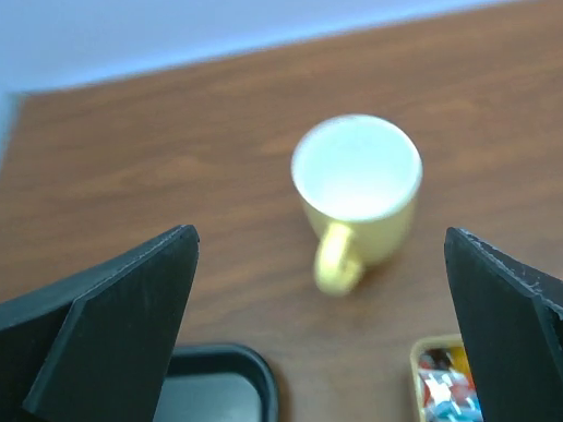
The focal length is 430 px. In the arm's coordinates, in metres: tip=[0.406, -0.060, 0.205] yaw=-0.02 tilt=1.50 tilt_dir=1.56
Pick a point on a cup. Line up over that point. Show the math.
Cup: pixel (355, 164)
Where the gripper would land: (359, 366)
Offset right in the image ≈ 0.006 m
Offset up in the image ≈ 0.114 m
Image right, in the arm's axes = (cos(yaw), sin(yaw)) = (cos(-0.02), sin(-0.02)) = (1.000, -0.020)
Image up, in the arm's axes = (-sin(yaw), cos(yaw)) = (0.020, 1.000)
Move = offset right · image right + offset up · image up = 0.006 · (1.000, -0.020) + 0.114 · (0.020, 1.000) = (0.008, 0.114) m
Goal = tip + move = (0.406, -0.060) + (0.008, 0.114) = (0.414, 0.054) m
Distance to move = √(0.008² + 0.114²) = 0.114 m
Already lined up (within 0.02 m)? 0.114 ≥ 0.02, so no
